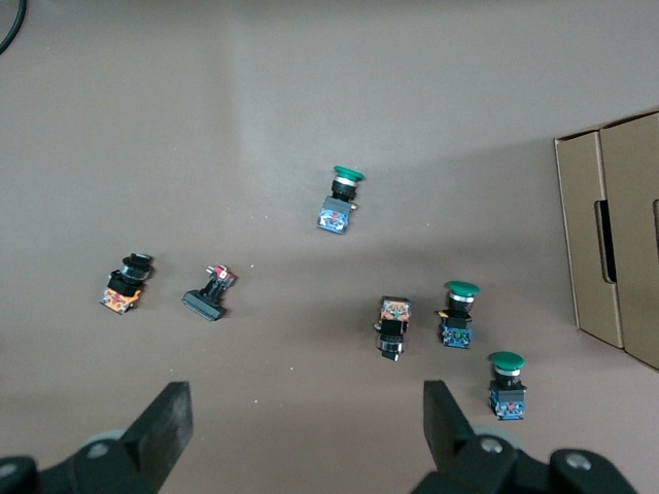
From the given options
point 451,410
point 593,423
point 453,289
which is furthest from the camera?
point 593,423

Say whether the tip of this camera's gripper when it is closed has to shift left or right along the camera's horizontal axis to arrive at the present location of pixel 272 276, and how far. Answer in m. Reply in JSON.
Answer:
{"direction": "left", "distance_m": 0.066}

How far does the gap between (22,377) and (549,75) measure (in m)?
0.792

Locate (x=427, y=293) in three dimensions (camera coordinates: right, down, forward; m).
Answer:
(0.122, 0.058, 0.508)

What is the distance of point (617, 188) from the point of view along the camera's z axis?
385 mm

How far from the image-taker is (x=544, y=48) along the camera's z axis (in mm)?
472

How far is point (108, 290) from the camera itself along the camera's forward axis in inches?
19.63

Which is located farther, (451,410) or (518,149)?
(518,149)

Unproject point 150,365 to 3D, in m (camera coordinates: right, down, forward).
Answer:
(-0.245, 0.158, 0.534)

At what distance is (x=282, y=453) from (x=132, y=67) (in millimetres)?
540

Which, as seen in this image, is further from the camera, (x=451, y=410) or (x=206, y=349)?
(x=206, y=349)

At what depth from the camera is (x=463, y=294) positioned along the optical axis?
47.6 centimetres

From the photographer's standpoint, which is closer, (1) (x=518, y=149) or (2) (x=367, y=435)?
(1) (x=518, y=149)

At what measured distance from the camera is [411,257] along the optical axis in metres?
0.504

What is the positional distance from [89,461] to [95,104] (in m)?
0.527

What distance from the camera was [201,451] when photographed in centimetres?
54.3

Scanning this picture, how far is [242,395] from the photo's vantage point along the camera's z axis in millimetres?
532

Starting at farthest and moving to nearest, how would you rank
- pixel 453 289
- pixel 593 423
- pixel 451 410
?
pixel 593 423 > pixel 453 289 > pixel 451 410

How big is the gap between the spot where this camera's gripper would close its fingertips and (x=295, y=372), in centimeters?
37.8

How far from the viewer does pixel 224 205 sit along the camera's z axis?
508mm

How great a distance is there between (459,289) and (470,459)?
1.306ft

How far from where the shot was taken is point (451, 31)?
1.558ft

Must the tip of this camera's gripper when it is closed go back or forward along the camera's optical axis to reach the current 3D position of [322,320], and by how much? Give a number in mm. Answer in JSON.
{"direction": "forward", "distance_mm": 354}

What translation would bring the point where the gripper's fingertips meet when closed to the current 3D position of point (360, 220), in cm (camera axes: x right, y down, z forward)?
(4.7, -9.5, 33.9)

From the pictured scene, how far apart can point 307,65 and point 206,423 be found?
19.16 inches

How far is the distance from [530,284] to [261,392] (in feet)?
1.237

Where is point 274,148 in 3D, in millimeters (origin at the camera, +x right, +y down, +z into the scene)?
(-72, -125, 498)
